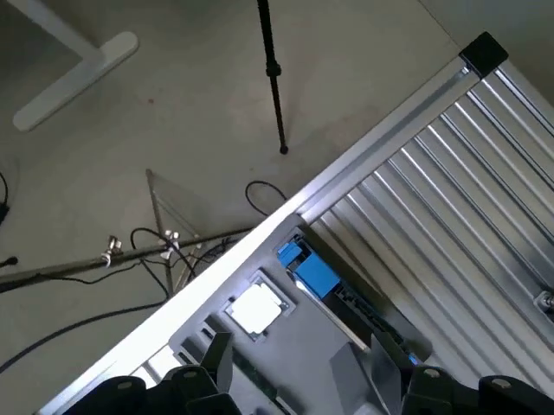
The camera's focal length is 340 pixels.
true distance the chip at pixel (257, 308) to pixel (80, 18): 144 cm.
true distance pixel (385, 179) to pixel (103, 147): 117 cm.
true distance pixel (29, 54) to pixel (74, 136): 37 cm.
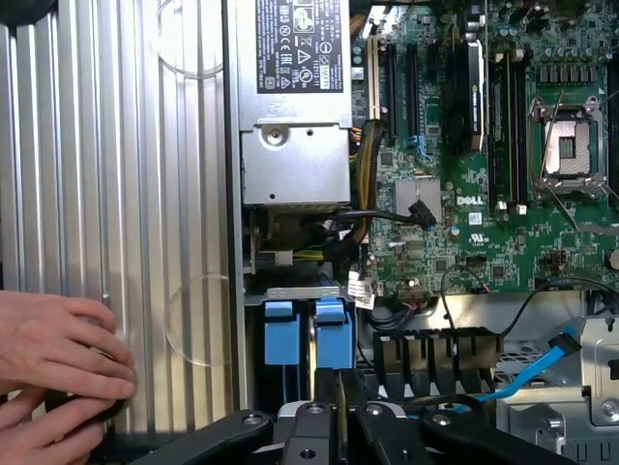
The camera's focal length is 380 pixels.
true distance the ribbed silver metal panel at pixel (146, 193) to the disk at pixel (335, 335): 26 cm.
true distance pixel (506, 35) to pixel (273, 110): 29 cm.
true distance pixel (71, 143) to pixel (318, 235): 27 cm.
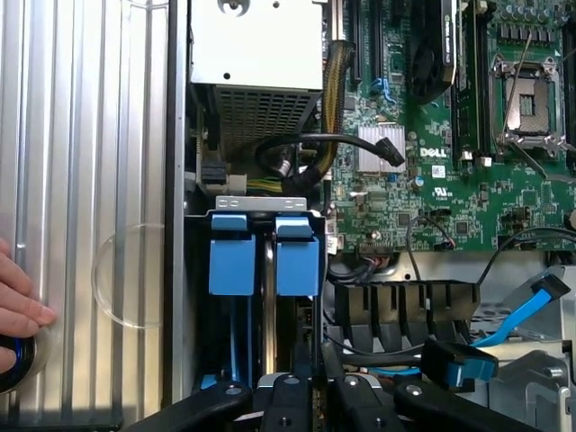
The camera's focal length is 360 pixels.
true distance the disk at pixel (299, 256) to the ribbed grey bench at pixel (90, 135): 25 cm.
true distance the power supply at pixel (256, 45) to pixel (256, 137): 8 cm.
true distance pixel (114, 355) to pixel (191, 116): 24 cm.
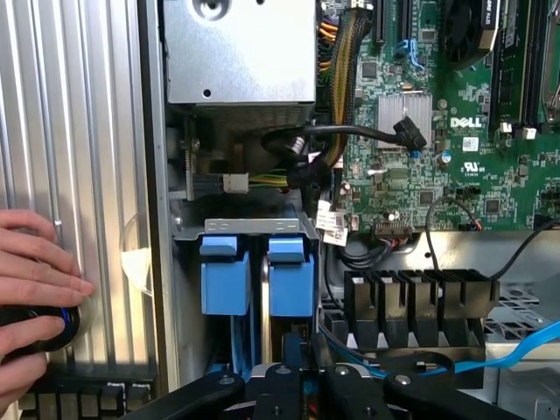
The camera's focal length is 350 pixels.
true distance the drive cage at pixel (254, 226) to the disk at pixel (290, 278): 3 cm.
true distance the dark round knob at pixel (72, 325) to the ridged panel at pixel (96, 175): 14 cm.
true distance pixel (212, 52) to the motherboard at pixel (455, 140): 23 cm.
